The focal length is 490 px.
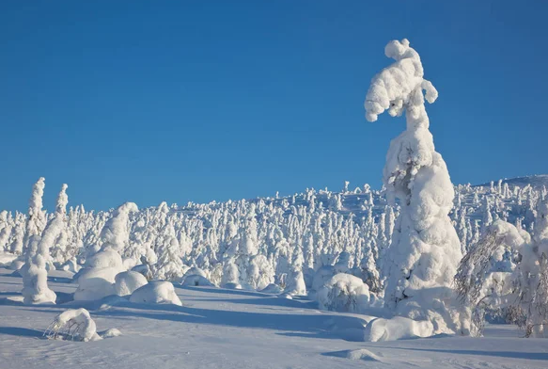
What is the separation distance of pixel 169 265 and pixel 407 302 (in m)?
29.4

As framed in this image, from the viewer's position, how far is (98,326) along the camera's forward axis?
11.8 meters

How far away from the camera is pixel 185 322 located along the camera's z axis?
13046 millimetres

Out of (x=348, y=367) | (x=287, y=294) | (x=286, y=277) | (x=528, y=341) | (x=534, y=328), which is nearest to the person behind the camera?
(x=348, y=367)

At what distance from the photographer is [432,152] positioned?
1551 centimetres

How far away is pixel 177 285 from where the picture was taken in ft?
96.7

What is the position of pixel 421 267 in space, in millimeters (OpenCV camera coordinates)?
(4323, 2437, 14439)

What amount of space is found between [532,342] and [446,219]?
5570mm

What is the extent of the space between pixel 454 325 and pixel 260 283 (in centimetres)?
3743

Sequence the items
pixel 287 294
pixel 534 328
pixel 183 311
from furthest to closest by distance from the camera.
pixel 287 294, pixel 183 311, pixel 534 328

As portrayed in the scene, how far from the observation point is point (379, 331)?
11510 mm

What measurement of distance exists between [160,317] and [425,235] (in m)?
8.03

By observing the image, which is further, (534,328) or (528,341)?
(534,328)

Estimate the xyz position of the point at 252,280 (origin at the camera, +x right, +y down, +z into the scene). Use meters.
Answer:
(-2.15, 9.58, 49.02)

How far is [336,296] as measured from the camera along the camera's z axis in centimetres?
1898

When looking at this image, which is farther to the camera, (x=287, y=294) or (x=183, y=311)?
(x=287, y=294)

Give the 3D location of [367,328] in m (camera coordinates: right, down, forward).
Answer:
(2.20, 3.38, 11.64)

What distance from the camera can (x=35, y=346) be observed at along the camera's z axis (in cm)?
879

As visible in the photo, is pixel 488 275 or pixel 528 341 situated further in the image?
pixel 488 275

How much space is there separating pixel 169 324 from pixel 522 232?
32.1 feet

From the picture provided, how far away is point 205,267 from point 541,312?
46.9 meters

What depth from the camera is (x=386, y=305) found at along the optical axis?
14985 millimetres

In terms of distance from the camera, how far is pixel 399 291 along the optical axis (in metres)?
14.5
